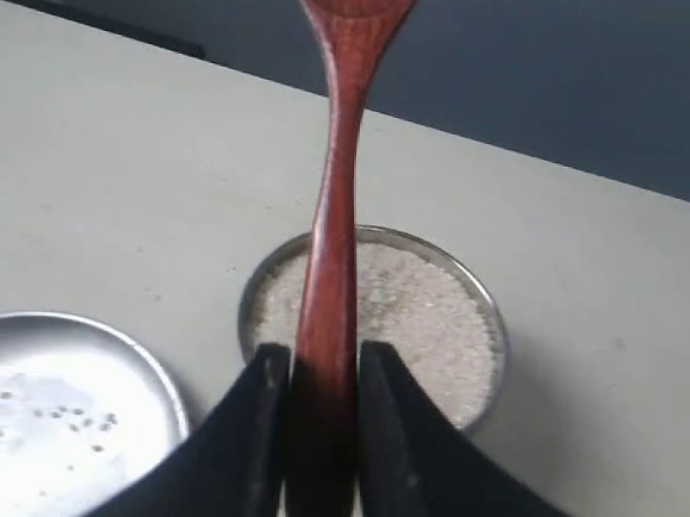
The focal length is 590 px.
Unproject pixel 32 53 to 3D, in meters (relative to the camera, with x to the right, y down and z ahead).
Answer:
(-0.305, -0.201, 0.561)

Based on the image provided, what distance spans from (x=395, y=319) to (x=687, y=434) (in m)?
0.183

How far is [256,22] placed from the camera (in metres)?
0.780

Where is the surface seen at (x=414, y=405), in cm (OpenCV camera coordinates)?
(1.1, 2.3, 9.2)

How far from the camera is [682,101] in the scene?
68.2 cm

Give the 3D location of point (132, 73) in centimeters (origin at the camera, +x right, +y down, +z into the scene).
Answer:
(-20.4, -17.8, 55.3)

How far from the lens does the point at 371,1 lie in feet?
0.452

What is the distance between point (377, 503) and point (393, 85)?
2.405 ft

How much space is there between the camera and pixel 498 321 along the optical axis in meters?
0.311

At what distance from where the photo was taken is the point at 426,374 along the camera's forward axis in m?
0.307

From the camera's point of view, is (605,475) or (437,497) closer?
(437,497)

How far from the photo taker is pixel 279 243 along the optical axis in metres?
0.423

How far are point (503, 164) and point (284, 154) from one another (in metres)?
0.192

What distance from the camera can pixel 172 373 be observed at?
1.130ft

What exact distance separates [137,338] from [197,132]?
0.701ft

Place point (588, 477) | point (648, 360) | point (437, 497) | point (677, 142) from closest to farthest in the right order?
point (437, 497), point (588, 477), point (648, 360), point (677, 142)

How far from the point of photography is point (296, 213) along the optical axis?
0.446 metres

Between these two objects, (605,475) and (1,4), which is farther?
(1,4)

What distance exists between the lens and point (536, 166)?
52.1cm

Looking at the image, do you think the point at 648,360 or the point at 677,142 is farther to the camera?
the point at 677,142

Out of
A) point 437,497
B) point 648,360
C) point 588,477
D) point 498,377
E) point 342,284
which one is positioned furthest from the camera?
point 648,360

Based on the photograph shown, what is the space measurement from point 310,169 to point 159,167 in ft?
0.400

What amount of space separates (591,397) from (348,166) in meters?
0.300
